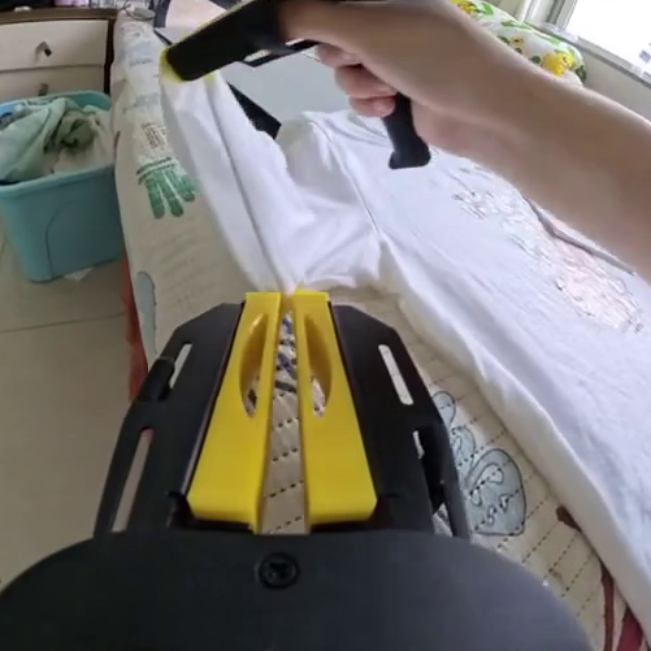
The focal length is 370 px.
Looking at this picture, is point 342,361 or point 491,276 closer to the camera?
point 342,361

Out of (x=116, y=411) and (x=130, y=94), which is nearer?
(x=130, y=94)

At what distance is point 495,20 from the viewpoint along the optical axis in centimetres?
112.1

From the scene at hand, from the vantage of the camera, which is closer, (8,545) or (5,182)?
(8,545)

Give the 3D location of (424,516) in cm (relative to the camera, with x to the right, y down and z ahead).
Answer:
(1.9, 3.6, 6.3)

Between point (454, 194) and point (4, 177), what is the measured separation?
0.781 m

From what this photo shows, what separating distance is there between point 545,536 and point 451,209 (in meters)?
0.281

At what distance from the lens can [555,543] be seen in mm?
139

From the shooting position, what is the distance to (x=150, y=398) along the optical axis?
7.9cm

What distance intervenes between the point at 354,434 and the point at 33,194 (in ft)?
2.312

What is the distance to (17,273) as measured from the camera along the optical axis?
643mm

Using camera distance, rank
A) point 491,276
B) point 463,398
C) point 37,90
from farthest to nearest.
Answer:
point 37,90
point 491,276
point 463,398

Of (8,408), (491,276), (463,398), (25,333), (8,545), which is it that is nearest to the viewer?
(463,398)

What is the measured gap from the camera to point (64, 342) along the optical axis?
0.593 m

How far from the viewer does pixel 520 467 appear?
0.167 metres

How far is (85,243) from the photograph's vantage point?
0.658 meters

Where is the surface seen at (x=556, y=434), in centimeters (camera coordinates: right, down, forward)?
(12.3, 6.0, 17.0)

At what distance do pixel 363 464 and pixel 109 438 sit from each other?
1.972ft

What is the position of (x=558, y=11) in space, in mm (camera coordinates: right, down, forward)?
(1404, -1716, 1339)

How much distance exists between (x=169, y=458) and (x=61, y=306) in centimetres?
77.3

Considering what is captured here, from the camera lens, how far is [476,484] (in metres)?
0.155

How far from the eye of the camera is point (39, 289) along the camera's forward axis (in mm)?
641

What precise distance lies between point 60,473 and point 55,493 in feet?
0.110
